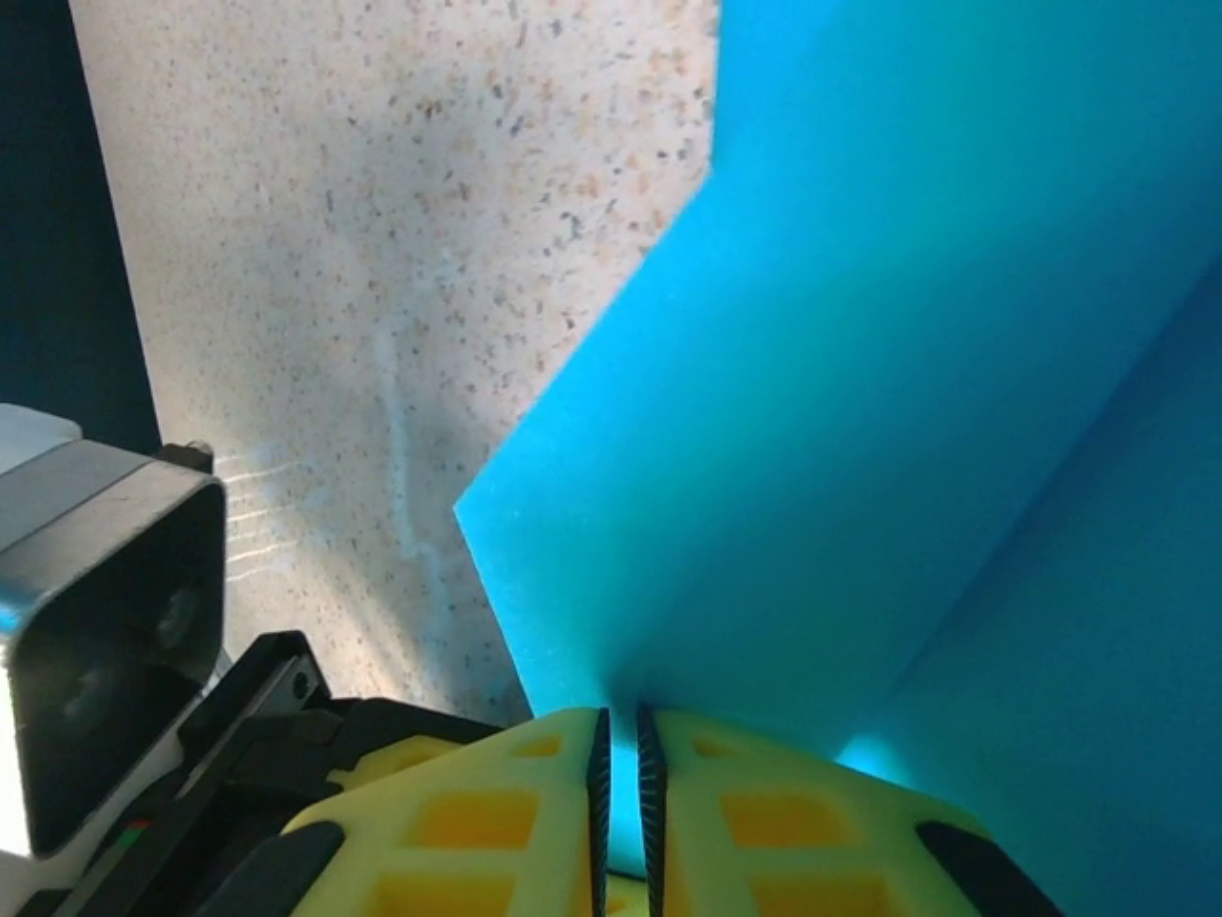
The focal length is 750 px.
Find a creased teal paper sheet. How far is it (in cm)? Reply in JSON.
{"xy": [930, 256], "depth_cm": 6.1}
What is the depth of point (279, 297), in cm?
24.7
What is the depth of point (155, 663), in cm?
10.9
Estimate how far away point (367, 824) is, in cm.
6.3
